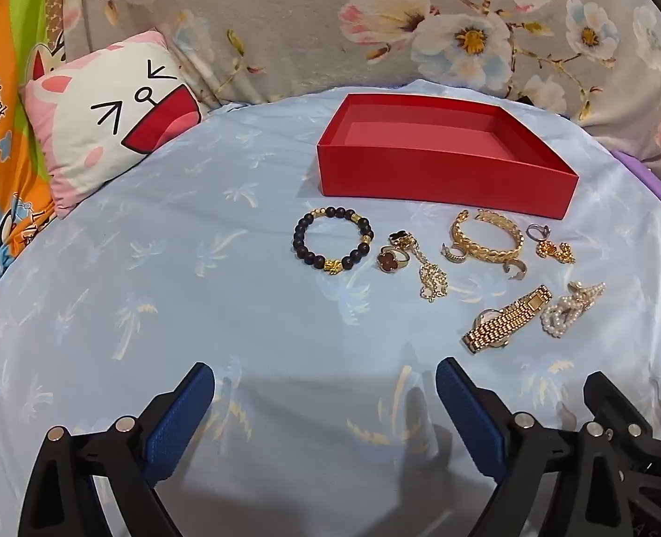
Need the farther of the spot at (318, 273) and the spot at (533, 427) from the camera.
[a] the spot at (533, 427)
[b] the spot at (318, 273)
b
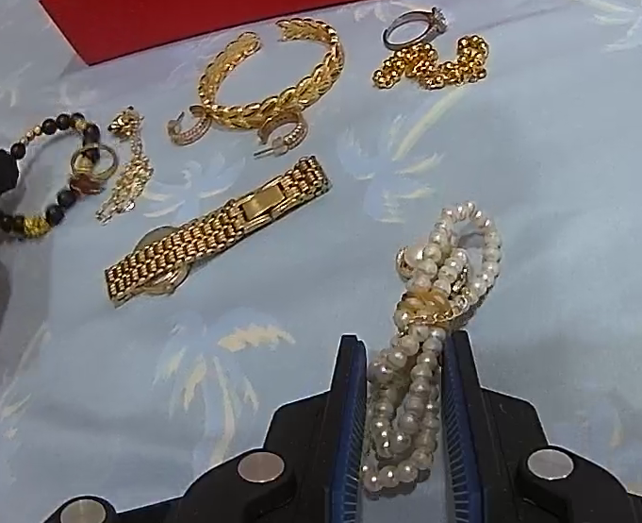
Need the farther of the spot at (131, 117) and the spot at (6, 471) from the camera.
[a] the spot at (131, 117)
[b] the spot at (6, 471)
a
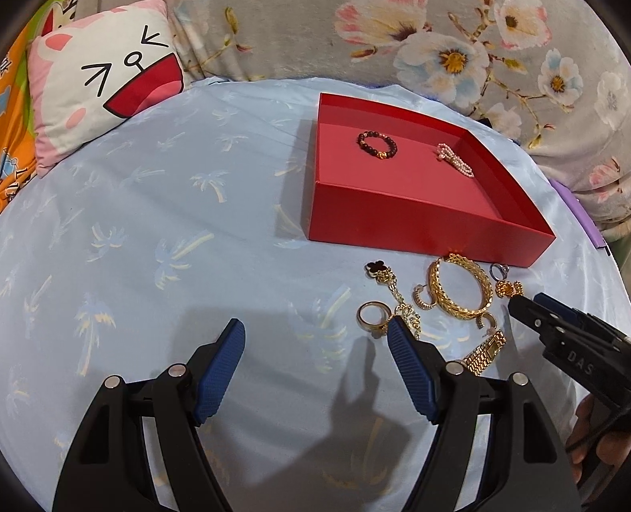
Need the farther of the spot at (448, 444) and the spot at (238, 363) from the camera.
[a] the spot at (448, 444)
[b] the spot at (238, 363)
b
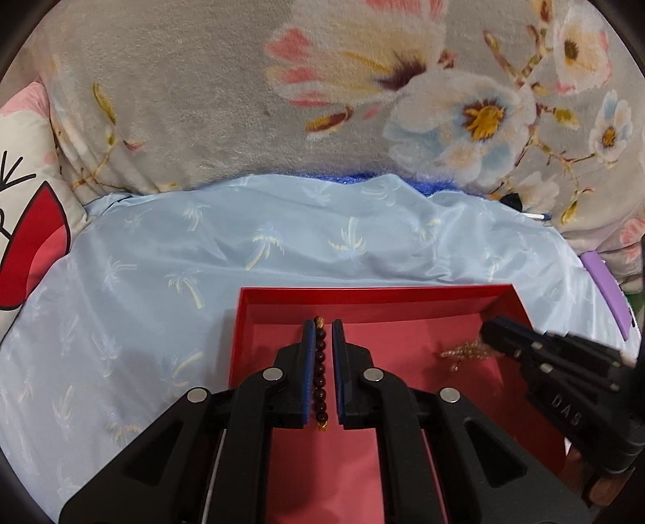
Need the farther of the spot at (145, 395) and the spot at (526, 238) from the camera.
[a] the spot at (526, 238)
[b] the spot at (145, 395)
a
